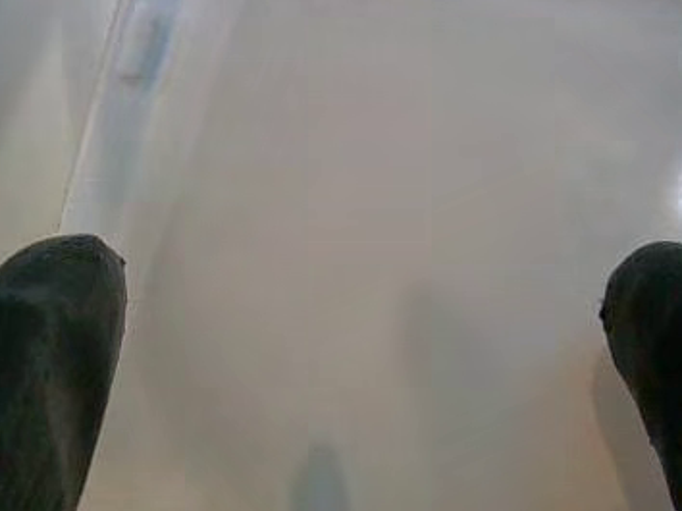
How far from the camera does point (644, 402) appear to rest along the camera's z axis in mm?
98

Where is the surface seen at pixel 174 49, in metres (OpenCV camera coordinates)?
(-0.070, -0.087, 0.323)

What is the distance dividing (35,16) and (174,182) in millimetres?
150

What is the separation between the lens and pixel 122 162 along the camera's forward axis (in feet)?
1.17

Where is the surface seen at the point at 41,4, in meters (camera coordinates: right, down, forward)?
(-0.161, -0.135, 0.407)

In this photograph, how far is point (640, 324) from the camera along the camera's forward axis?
98 millimetres

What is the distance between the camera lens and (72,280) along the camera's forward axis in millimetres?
85

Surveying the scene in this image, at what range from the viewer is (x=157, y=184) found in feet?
1.15

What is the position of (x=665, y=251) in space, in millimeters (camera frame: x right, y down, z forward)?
(42, -1, 103)

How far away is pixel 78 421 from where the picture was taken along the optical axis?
7.9cm

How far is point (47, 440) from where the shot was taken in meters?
0.07

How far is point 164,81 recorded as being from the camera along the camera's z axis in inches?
12.98

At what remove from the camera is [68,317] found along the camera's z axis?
3.02 inches
